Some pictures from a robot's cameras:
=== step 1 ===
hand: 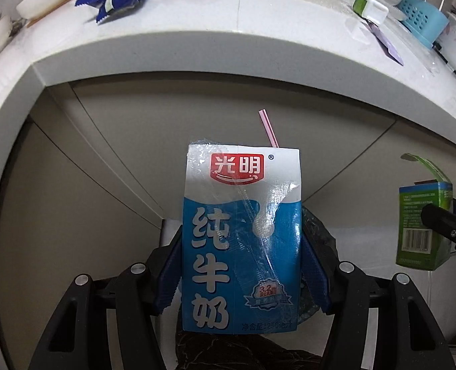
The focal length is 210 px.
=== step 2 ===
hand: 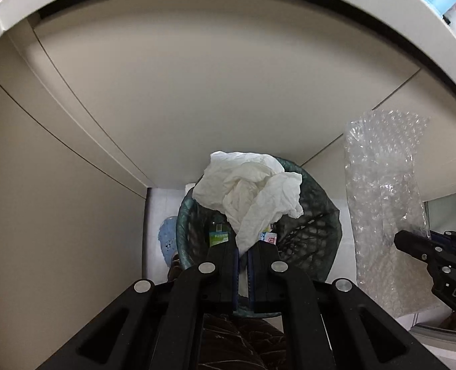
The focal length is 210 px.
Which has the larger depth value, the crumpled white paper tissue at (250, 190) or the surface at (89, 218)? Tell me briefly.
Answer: The surface at (89, 218) is more distant.
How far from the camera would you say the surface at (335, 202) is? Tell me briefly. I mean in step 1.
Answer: I'd say 45.8 cm.
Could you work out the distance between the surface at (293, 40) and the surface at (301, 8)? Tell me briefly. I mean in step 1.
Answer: 9.7 cm
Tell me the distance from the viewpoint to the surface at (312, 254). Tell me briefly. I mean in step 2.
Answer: 34.5 cm from the camera.
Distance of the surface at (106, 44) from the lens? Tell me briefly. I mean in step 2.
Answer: The surface at (106, 44) sits about 13.1 cm away.
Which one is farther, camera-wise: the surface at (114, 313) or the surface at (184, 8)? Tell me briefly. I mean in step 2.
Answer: I'd go with the surface at (184, 8).
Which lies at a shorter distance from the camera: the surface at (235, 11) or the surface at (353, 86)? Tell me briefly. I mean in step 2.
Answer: The surface at (235, 11) is nearer.
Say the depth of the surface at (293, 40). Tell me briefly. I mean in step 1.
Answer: The camera is 10.9 cm from the surface at (293, 40).
